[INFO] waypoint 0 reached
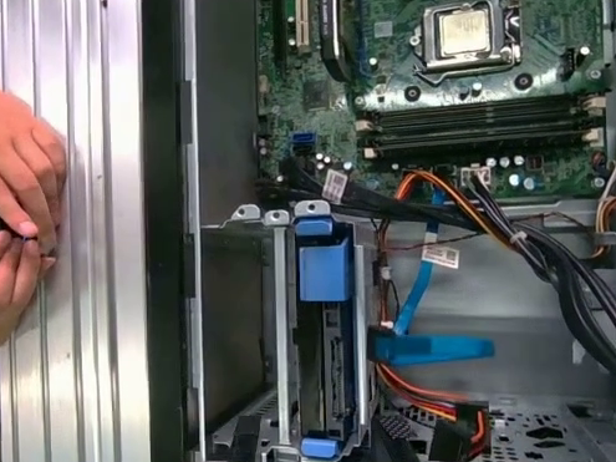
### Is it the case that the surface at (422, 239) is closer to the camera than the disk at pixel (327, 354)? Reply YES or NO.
NO

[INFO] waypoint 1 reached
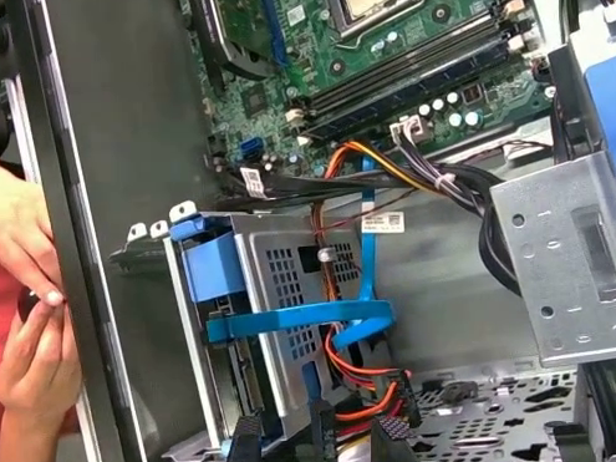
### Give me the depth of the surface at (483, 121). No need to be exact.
30 centimetres

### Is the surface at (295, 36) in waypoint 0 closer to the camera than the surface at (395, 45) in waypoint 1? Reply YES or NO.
NO

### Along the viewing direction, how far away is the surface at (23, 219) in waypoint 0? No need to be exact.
41 centimetres

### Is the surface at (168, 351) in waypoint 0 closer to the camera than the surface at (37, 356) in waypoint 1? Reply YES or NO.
YES

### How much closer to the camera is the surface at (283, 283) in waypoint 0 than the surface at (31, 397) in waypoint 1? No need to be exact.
23 centimetres

